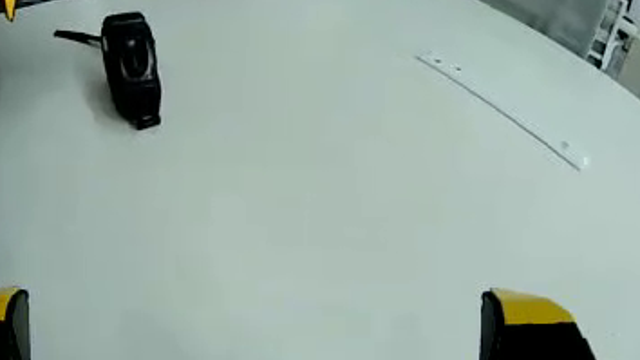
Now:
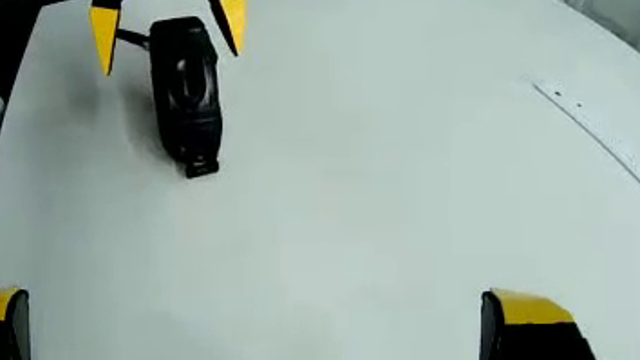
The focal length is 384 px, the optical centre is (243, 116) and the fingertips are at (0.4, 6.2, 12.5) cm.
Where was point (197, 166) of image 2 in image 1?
[145, 119]
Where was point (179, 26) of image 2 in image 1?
[122, 18]
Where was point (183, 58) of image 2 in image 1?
[132, 39]
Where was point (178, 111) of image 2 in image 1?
[127, 80]
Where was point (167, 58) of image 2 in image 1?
[119, 39]
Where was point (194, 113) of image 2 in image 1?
[139, 81]
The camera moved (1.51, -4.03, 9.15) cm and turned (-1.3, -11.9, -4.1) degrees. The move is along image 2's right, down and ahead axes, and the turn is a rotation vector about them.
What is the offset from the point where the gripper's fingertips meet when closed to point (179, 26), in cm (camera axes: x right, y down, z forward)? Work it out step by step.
In image 1: (122, 18)
Lens distortion: too large to triangulate
Estimated depth ≈ 26.6 cm
Right of the camera ≈ -4.5 cm
Down from the camera ≈ -6.4 cm
Offset = (right, down, depth) − fingertips = (-4.5, -6.4, 26.6) − (0.4, 6.2, 12.5) = (-4.9, -12.6, 14.1) cm
Would the fingertips close on that exact spot? no
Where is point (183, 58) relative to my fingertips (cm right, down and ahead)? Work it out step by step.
In image 1: (132, 39)
Lens distortion: too large to triangulate
Estimated depth ≈ 25.5 cm
Right of the camera = (x − centre x) × depth ÷ focal length = (183 − 243) × 25.5 ÷ 384 = -4.0 cm
Down from the camera = (y − centre y) × depth ÷ focal length = (58 − 116) × 25.5 ÷ 384 = -3.9 cm
Offset = (right, down, depth) − fingertips = (-4.0, -3.9, 25.5) − (0.4, 6.2, 12.5) = (-4.4, -10.1, 13.0) cm
Would the fingertips close on that exact spot? no
